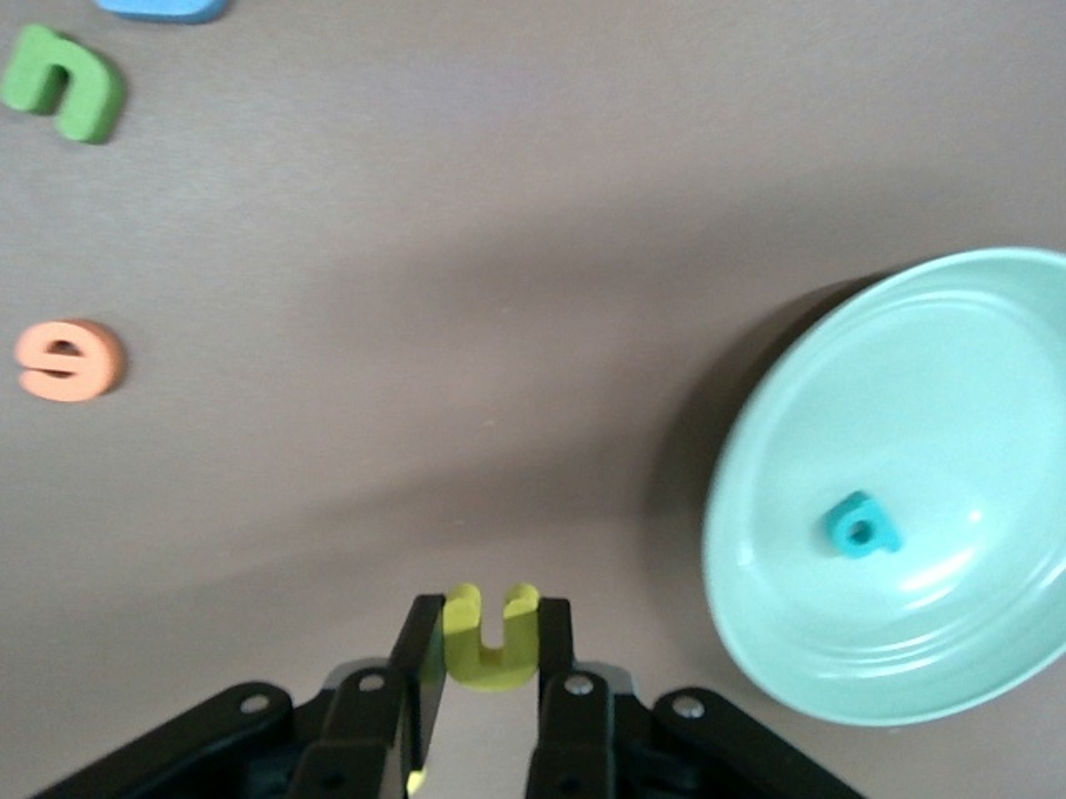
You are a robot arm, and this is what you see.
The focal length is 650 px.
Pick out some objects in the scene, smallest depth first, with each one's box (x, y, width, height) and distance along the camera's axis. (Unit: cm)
- green letter n: [2, 25, 123, 118], 17.7 cm
- orange letter e: [15, 320, 110, 83], 19.9 cm
- light turquoise bowl: [703, 248, 363, 478], 25.8 cm
- blue foam letter: [824, 491, 79, 68], 26.2 cm

